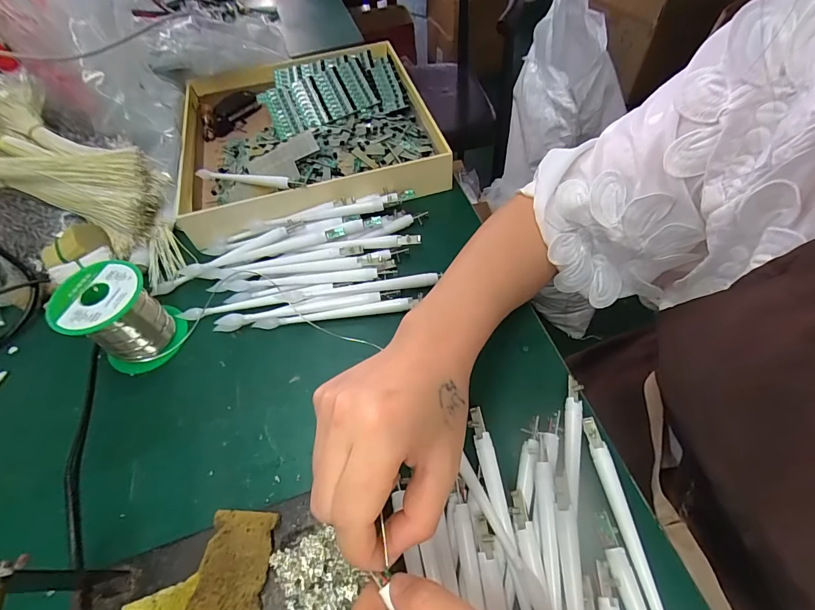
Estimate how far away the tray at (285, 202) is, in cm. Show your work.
Edges: (178, 215), (451, 151)
Physical size ≈ 34.1 cm
Size in the image = √((451 - 178)² + (215 - 151)²) = 280 px
Focal length ≈ 400 px
Depth = focal length × physical size / size in the image = 400 × 34.1 / 280 = 48.7 cm
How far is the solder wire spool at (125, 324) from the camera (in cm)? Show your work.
Edges: (63, 281), (176, 352)
Physical size ≈ 11.1 cm
Size in the image = √((176 - 63)² + (352 - 281)²) = 133 px
Depth = focal length × physical size / size in the image = 400 × 11.1 / 133 = 33.4 cm
